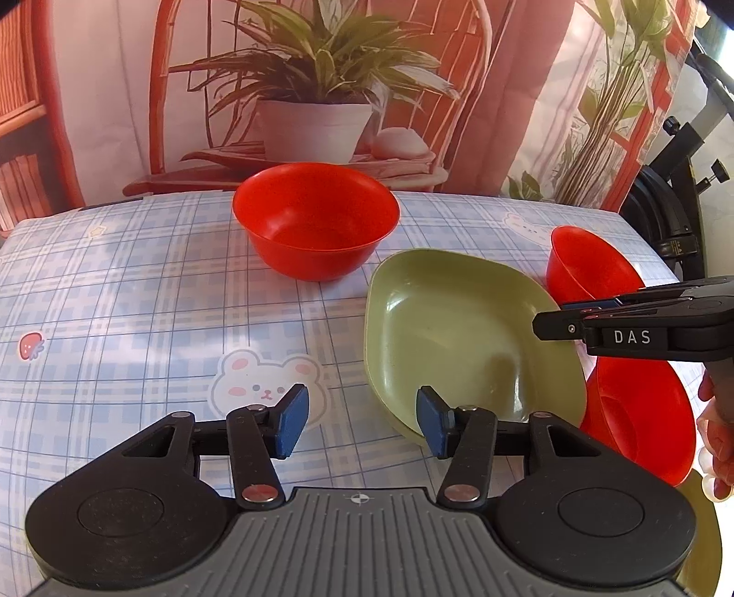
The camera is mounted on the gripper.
camera depth of the table at (137,284):
21.7 centimeters
more remote of the green plate at (462,331) and the red bowl at (316,226):
the red bowl
range to pixel (230,293):
22.7 centimeters
Euclidean the red bowl at (316,226)–the green plate at (462,331):
14.3 centimeters
farther from lens, pixel (201,137) or pixel (650,377):
pixel (201,137)
pixel (364,576) distance from lens:
4.0 centimeters
pixel (366,216) distance from viewpoint:
25.8 centimeters
pixel (621,130) vs pixel (111,522) depth delta:
40.6 centimeters
